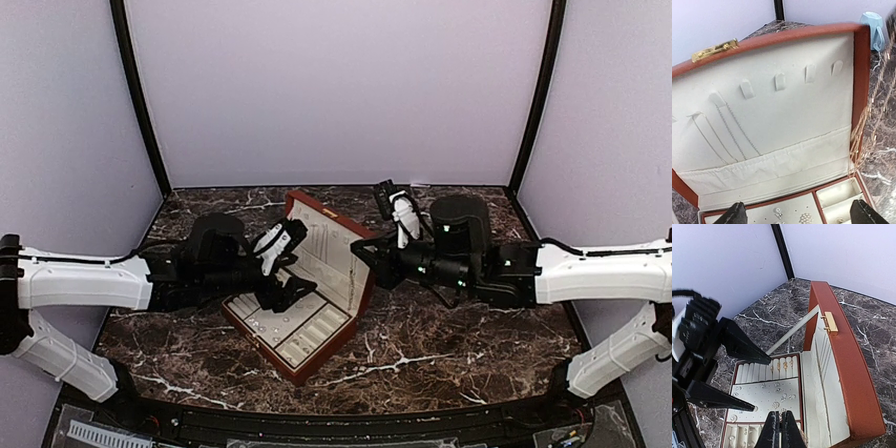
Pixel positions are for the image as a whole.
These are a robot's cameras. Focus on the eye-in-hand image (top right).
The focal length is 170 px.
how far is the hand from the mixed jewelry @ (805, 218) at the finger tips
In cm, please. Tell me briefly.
10.2 centimetres, roughly.

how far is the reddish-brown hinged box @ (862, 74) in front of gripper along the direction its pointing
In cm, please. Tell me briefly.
The reddish-brown hinged box @ (862, 74): 8.3 centimetres.

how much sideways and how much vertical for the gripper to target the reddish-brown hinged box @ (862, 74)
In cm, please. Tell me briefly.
5.6 centimetres to the right and 6.7 centimetres up, roughly.

